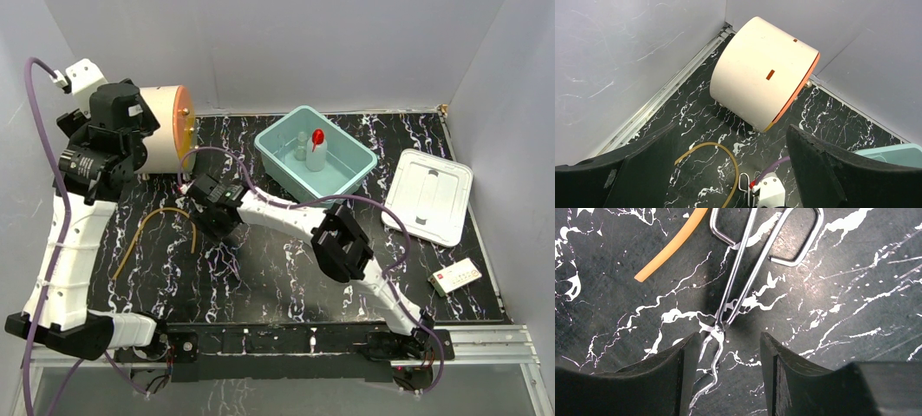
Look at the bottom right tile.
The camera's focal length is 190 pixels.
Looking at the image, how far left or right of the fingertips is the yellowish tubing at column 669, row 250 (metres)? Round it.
Roughly 0.04 metres left for the yellowish tubing at column 669, row 250.

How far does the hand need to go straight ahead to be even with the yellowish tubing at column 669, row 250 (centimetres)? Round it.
5 centimetres from the fingertips.

